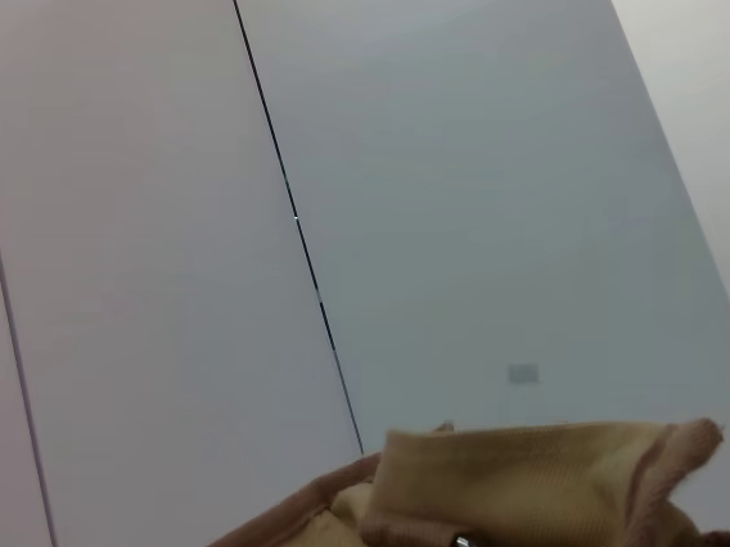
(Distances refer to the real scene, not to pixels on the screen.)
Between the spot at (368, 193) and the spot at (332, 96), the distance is 127 millimetres.
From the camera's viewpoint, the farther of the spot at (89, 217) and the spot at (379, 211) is the spot at (379, 211).
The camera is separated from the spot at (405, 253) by 846 millimetres.
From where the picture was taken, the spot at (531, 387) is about 770 millimetres away.
